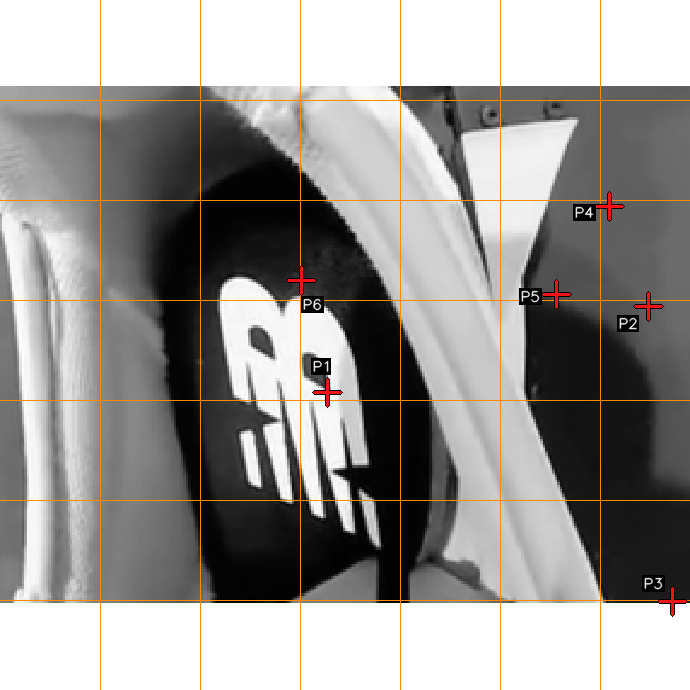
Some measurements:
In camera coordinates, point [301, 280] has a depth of 4.1 inches.
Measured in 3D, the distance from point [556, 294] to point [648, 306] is 1.0 inches.
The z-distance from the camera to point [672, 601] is 4.0 inches.
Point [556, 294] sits 4.7 inches from the camera.
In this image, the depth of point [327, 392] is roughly 4.1 inches.
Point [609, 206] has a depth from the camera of 4.5 inches.
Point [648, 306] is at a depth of 4.4 inches.
